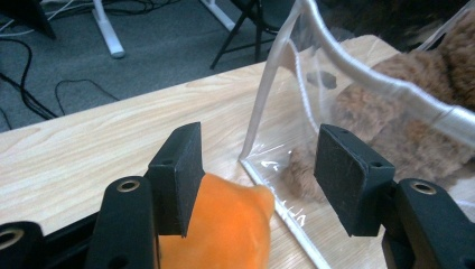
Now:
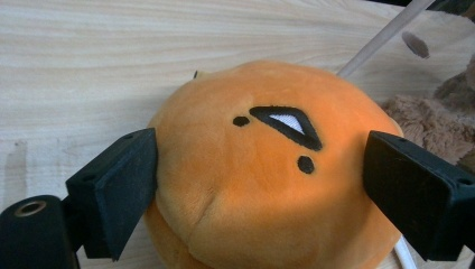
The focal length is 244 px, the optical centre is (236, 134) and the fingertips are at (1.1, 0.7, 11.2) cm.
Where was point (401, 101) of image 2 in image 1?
[297, 153]
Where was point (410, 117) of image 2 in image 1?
[303, 165]
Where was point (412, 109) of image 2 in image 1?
[304, 158]
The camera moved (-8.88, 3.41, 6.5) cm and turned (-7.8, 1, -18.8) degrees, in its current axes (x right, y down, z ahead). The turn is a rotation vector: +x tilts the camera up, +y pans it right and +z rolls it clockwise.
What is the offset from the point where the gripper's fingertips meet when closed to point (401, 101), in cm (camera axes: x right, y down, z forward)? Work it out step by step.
Same point in image 1: (297, 153)
Lens distortion: small
Without the rotation = (297, 153) rotated by (7.8, -1, 18.8) degrees = (288, 138)
Parallax in x = 288 - 401 = -113 px
Pixels from centre = 288 - 236 = 52 px
Depth = (focal length * move right - pixels from centre * move ahead) / parallax = (244 * (-8.88) - 52 * 6.5) / (-113) = (-2166.72 - 338) / (-113) = -2504.72 / (-113) = 22.2 cm
Right of the camera ~ 15.2 cm
Down from the camera ~ -3.0 cm
From the fingertips = (right, down, depth) - fingertips = (15.2, -3.0, 22.2) - (1.1, 0.7, 11.2) = (14.1, -3.7, 11.0) cm
Between the fingers? no
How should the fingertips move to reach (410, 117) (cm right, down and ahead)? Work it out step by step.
Same point in image 1: (303, 165)
Lens distortion: small
Without the rotation = (303, 165) rotated by (7.8, -1, 18.8) degrees = (290, 151)
Parallax in x = 290 - 410 = -120 px
Pixels from centre = 290 - 236 = 54 px
Depth = (focal length * move right - pixels from centre * move ahead) / parallax = (244 * (-8.88) - 54 * 6.5) / (-120) = (-2166.72 - 351) / (-120) = -2517.72 / (-120) = 21.0 cm
Right of the camera ~ 15.2 cm
Down from the camera ~ -1.5 cm
From the fingertips = (right, down, depth) - fingertips = (15.2, -1.5, 21.0) - (1.1, 0.7, 11.2) = (14.1, -2.2, 9.8) cm
Between the fingers? no
